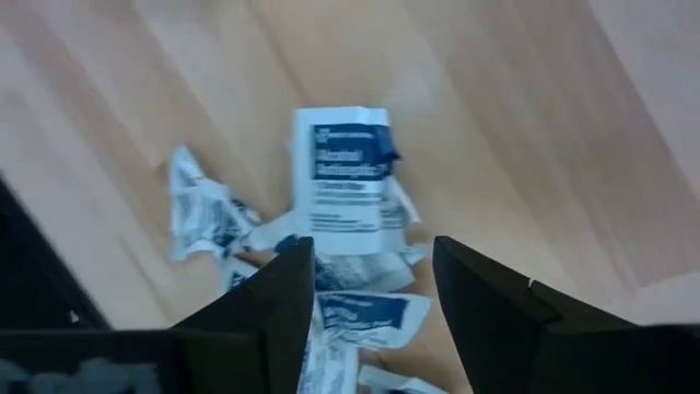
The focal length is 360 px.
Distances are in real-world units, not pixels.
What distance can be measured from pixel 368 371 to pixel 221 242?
3.46 inches

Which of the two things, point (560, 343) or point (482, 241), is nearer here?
point (560, 343)

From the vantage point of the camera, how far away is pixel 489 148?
4.85 inches

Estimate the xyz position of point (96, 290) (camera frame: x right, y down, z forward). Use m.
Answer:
(-0.150, 0.058, 0.210)

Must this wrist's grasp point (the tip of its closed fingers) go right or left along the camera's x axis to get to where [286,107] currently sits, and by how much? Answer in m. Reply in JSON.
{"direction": "left", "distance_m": 0.036}

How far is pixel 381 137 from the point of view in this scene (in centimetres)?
11.8

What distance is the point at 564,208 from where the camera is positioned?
12.1cm

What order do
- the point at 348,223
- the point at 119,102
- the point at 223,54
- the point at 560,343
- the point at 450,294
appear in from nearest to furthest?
the point at 560,343 < the point at 450,294 < the point at 348,223 < the point at 223,54 < the point at 119,102

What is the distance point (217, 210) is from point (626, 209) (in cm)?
15.5

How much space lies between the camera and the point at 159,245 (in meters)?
0.18

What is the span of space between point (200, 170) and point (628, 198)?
6.47 inches

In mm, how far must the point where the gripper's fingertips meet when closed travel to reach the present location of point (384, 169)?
28

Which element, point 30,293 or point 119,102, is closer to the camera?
point 119,102

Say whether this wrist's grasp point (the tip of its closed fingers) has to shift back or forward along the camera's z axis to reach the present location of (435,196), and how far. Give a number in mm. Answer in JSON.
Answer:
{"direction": "forward", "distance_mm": 24}

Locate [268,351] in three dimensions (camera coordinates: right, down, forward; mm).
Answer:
(-14, 28, 62)

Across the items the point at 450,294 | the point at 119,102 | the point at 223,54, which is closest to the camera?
the point at 450,294

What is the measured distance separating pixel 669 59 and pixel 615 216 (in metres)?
0.05

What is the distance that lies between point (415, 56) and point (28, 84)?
0.20 metres

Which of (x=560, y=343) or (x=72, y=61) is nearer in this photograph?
(x=560, y=343)

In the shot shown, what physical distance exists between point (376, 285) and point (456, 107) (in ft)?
0.23

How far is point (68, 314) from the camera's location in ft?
0.71

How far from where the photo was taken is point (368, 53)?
0.13 m

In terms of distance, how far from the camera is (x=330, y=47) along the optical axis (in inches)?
5.10

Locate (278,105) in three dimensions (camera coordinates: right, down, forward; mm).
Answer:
(-28, -35, 142)

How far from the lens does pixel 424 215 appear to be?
0.14m

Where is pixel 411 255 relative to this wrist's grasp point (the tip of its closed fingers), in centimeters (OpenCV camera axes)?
(1.3, 0.5, 2.6)

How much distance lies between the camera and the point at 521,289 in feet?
0.23
